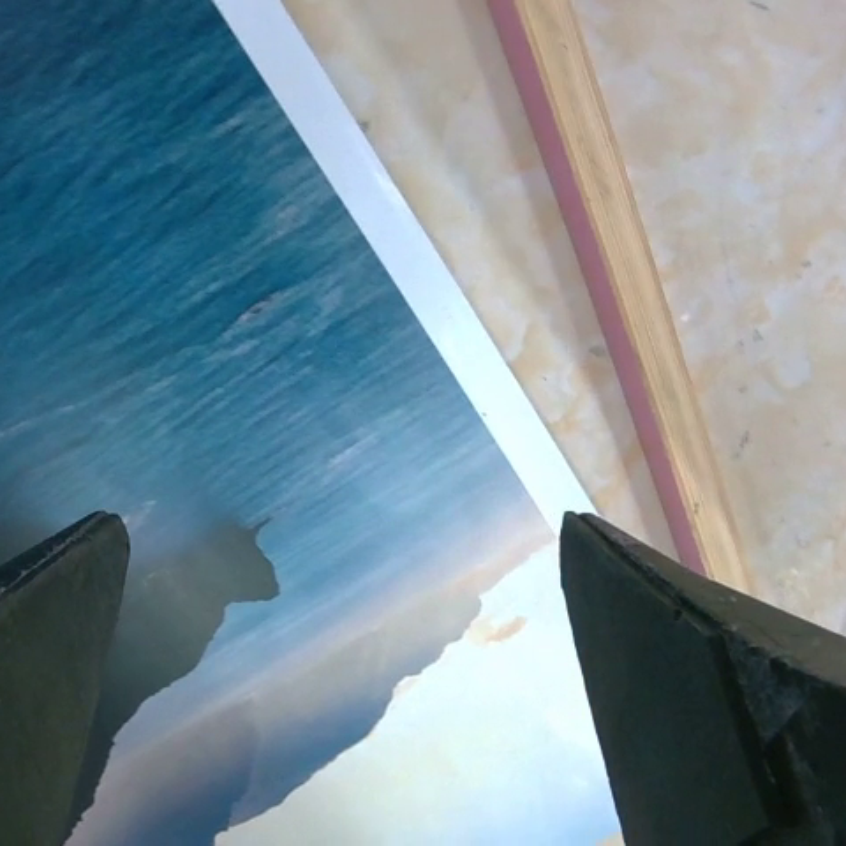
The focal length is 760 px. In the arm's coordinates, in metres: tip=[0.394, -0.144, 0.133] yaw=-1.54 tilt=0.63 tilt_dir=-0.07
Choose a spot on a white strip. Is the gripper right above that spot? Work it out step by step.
White strip: pixel (274, 43)
Where the gripper would land: (317, 402)
Gap right in the image: about -0.012 m
Gap up in the image: about 0.108 m
Image right, in the arm's axes = (cos(yaw), sin(yaw)) = (cos(-1.54), sin(-1.54)) = (0.031, -1.000)
Image up, in the arm's axes = (-sin(yaw), cos(yaw)) = (1.000, 0.031)
Move = gap right * image right + gap up * image up = -0.012 * (0.031, -1.000) + 0.108 * (1.000, 0.031) = (0.108, 0.015) m
Target = tip + move = (0.394, -0.144) + (0.108, 0.015) = (0.502, -0.129) m
Distance to move = sqrt(0.108^2 + 0.015^2) = 0.109 m
Lined up (within 0.02 m)? 0.109 >= 0.02, so no
